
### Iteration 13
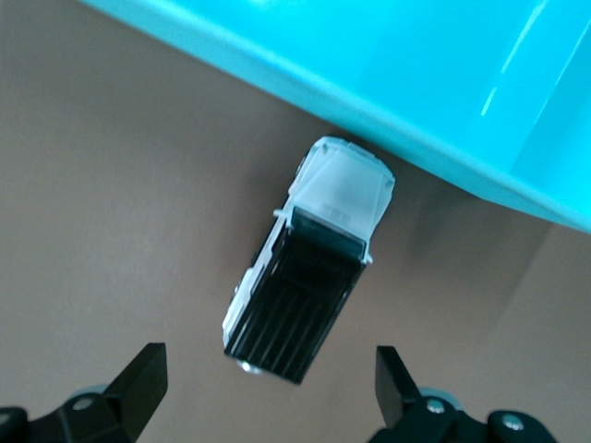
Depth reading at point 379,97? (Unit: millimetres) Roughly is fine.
206
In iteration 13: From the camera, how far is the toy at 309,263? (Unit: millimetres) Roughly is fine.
171

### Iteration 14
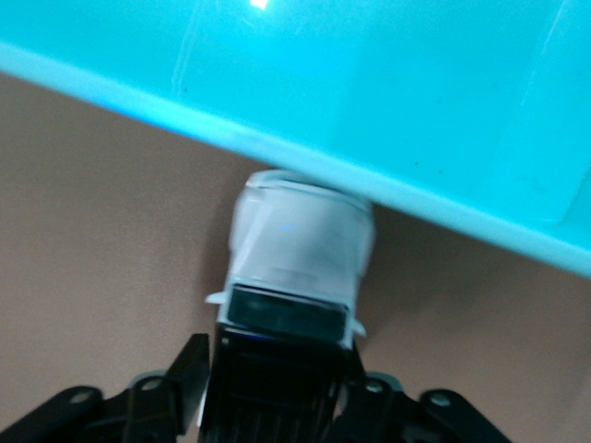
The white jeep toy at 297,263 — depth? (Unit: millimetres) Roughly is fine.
129
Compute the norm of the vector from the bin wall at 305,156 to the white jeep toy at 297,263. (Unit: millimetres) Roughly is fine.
48
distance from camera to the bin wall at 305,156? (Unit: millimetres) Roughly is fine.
151
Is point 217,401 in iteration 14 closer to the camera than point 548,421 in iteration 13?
yep
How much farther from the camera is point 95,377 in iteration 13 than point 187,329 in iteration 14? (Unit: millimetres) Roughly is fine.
56

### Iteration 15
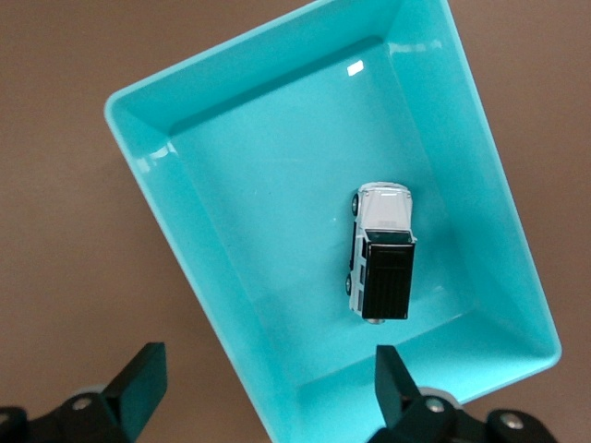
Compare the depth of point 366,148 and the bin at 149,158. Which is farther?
point 366,148

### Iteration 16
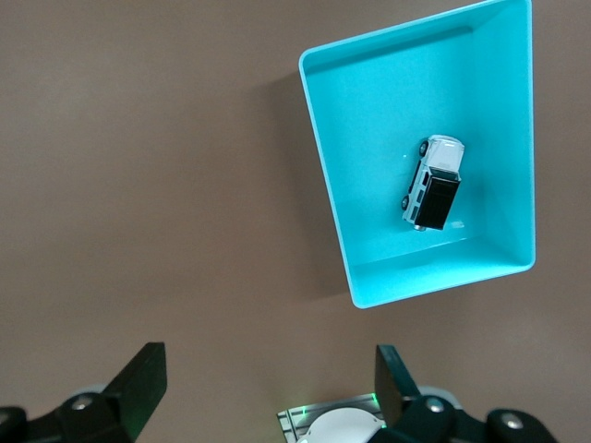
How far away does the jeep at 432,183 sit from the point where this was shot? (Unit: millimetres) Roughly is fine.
466
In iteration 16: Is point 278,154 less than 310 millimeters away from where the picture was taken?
nope
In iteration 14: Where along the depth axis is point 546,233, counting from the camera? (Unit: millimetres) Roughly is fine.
155
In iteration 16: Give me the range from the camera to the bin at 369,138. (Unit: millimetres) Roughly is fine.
497
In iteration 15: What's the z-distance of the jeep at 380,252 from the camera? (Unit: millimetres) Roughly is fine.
310
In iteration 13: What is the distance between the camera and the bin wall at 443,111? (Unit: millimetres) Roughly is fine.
210
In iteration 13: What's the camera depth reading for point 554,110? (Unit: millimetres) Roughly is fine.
209
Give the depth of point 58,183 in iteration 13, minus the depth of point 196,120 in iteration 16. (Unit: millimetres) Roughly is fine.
-279
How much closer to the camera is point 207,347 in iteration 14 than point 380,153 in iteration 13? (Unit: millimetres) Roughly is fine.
59
